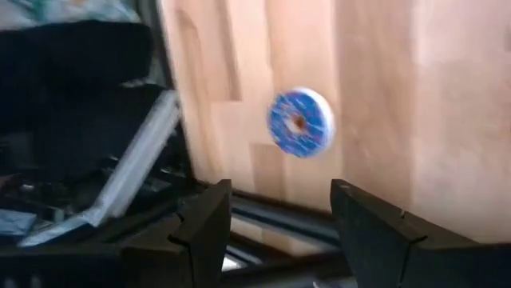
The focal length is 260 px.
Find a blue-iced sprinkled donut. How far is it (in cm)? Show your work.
Location: (300, 117)
Edges: (290, 91), (313, 155)
Size in pixels = sqrt((313 - 290)^2 + (155 - 91)^2) = 68 px
Real size ≈ 4.8 cm
Depth = focal length * real size / size in pixels = 260 * 4.8 / 68 = 18.4 cm
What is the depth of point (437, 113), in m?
0.15
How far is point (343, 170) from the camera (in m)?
0.20
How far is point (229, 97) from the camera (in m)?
0.24
